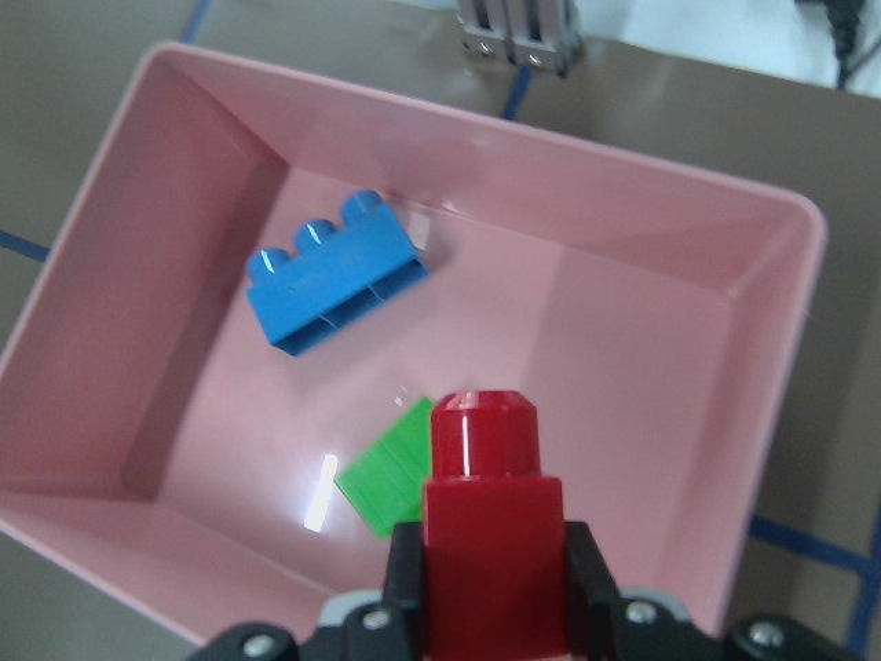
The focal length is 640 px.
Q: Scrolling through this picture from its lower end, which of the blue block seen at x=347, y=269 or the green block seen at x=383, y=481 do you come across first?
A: the green block
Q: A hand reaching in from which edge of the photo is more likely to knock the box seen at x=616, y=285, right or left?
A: right
